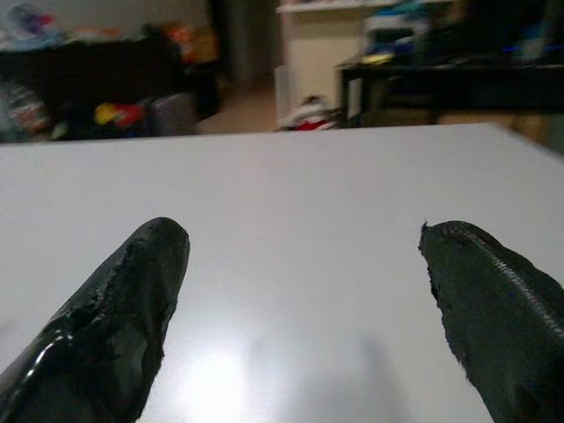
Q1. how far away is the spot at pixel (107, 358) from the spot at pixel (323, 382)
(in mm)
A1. Going straight from the spot at pixel (323, 382) to the spot at pixel (107, 358) covers 170 mm.

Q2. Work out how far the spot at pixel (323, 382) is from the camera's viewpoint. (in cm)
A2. The spot at pixel (323, 382) is at a depth of 20.5 cm.

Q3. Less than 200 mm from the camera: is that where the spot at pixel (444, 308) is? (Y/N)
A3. Y

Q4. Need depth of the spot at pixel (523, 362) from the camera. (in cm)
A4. The distance between the lens and the spot at pixel (523, 362) is 6.3 cm.

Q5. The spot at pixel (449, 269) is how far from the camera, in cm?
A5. The estimated depth of the spot at pixel (449, 269) from the camera is 8.7 cm.

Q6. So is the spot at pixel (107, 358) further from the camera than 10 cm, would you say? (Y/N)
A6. N

